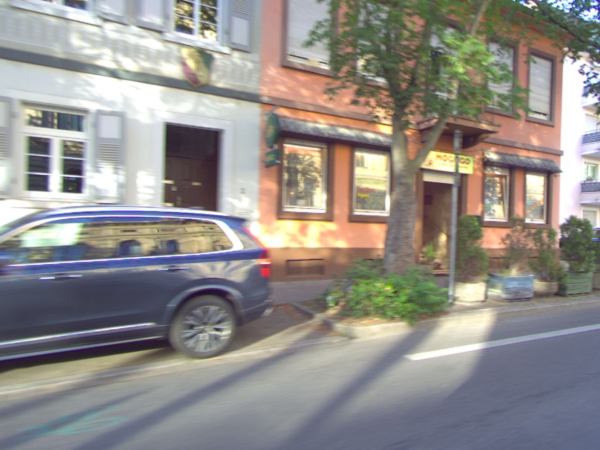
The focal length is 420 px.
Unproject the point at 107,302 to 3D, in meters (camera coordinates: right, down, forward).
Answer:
(-2.04, 0.80, 4.73)

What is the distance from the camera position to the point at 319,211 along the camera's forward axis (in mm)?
10887

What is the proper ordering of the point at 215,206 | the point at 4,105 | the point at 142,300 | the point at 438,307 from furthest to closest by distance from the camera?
the point at 215,206, the point at 4,105, the point at 438,307, the point at 142,300

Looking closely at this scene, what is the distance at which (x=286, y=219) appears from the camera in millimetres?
10395

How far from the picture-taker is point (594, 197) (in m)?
21.5

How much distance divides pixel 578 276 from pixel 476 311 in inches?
150

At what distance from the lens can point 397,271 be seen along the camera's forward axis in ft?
24.4

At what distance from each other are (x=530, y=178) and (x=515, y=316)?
8.80m

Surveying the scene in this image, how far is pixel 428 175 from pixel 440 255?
268cm

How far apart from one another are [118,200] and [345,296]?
16.2 feet

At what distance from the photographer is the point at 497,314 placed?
7.68 metres

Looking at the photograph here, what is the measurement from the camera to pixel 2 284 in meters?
4.33

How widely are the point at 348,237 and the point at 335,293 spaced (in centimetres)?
370

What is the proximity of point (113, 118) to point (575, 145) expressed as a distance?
23676mm

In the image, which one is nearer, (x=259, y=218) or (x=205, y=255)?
(x=205, y=255)

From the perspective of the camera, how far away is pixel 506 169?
13.5 metres

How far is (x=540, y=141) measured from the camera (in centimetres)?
1418

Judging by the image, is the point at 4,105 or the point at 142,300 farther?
the point at 4,105

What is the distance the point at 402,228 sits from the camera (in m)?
7.45

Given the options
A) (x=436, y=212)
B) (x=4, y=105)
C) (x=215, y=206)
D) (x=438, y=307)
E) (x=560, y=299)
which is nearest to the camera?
(x=438, y=307)

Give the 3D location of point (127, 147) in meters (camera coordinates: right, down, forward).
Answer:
(-3.49, -1.52, 9.00)

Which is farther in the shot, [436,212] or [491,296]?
[436,212]

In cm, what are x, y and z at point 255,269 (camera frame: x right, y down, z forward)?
(-58, 57, 568)
